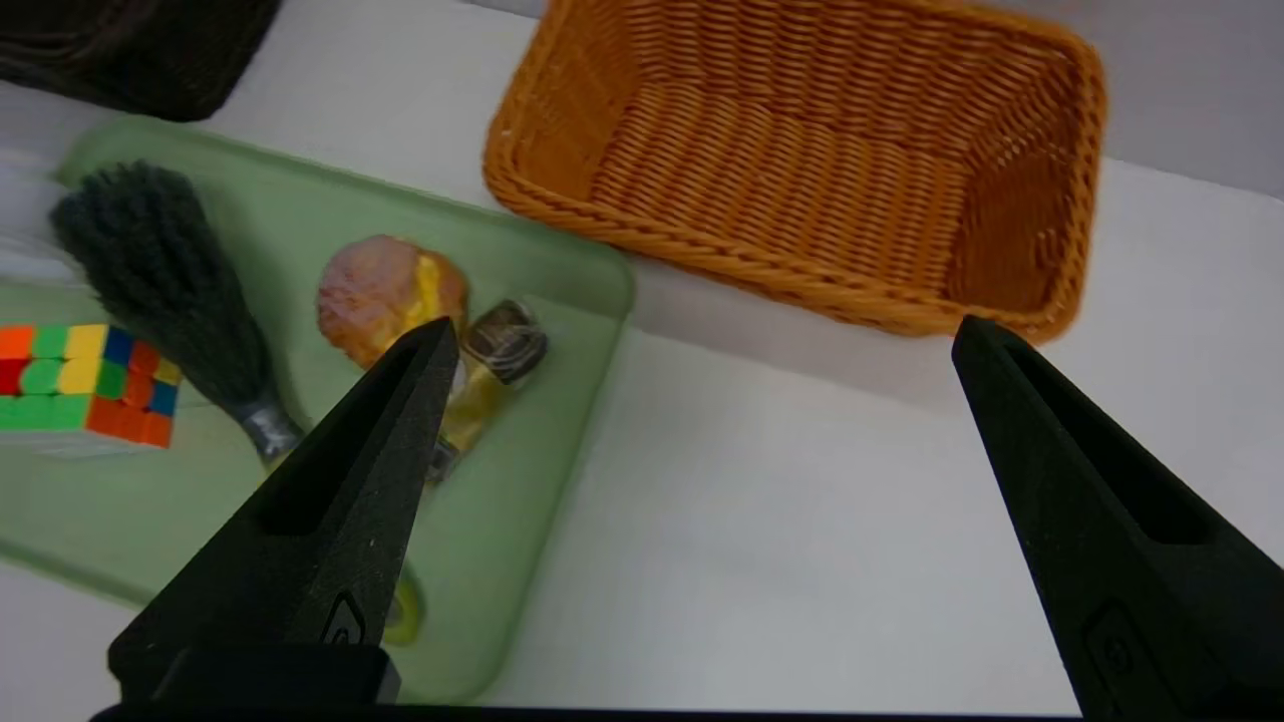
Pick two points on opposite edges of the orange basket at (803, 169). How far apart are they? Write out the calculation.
True span ≈ 29.9 cm
Opposite edges: (494, 114), (1098, 188)
Apparent span = √((1098 - 494)² + (188 - 114)²) = 609 px
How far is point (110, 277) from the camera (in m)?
0.312
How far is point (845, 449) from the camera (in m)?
0.358
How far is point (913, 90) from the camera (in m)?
0.382
